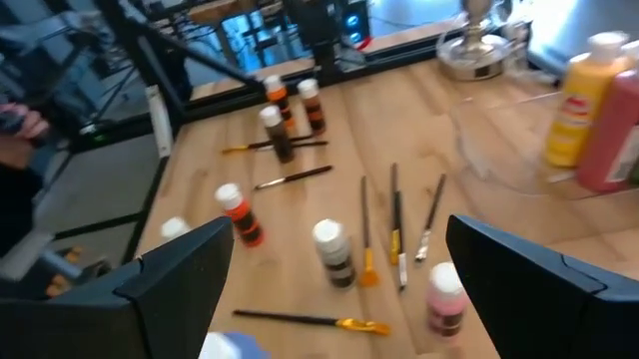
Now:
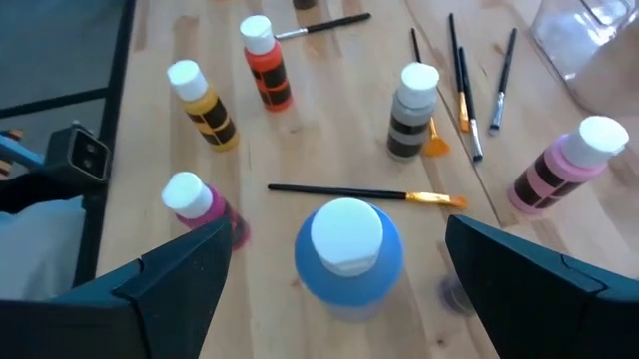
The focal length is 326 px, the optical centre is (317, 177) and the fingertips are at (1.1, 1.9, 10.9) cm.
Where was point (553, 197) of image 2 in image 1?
[449, 328]
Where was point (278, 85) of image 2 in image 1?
[249, 228]
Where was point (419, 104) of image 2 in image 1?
[331, 249]
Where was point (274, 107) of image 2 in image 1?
[249, 243]
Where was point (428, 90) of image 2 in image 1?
[334, 239]
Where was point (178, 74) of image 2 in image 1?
[167, 229]
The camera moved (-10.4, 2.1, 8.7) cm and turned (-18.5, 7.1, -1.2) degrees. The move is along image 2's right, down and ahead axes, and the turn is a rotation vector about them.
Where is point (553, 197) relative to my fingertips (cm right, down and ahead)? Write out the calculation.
Match in image 1: (449, 328)
Lens distortion: small
Without the rotation = (449, 328) rotated by (18.5, -7.1, 1.2) degrees = (393, 212)
Disparity in x = 393 - 553 = -160 px
Pixels from centre = 393 - 317 = 76 px
Depth = (focal length * move right - pixels from centre * move ahead) / disparity = (326 * (-10.4) - 76 * 8.7) / (-160) = (-3390.4 - 661.2) / (-160) = -4051.6 / (-160) = 25.3 cm
Right of the camera: about 18.6 cm
Down from the camera: about 1.6 cm
Offset = (right, down, depth) - fingertips = (18.6, 1.6, 25.3) - (1.1, 1.9, 10.9) = (17.5, -0.3, 14.4) cm
Between the fingers? no
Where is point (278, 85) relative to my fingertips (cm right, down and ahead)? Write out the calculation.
Match in image 1: (249, 228)
Lens distortion: small
Without the rotation = (249, 228) rotated by (18.5, -7.1, 1.2) degrees = (205, 120)
Disparity in x = 205 - 278 = -73 px
Pixels from centre = 205 - 317 = -112 px
Depth = (focal length * move right - pixels from centre * move ahead) / disparity = (326 * (-10.4) - (-112) * 8.7) / (-73) = (-3390.4 - (-974.4)) / (-73) = -2416 / (-73) = 33.1 cm
Right of the camera = (x - centre x) * depth / focal length = (278 - 317) * 33.1 / 326 = -4.0 cm
Down from the camera = (y - centre y) * depth / focal length = (85 - 177) * 33.1 / 326 = -9.3 cm
Offset = (right, down, depth) - fingertips = (-4.0, -9.3, 33.1) - (1.1, 1.9, 10.9) = (-5.1, -11.2, 22.2) cm
Between the fingers? no
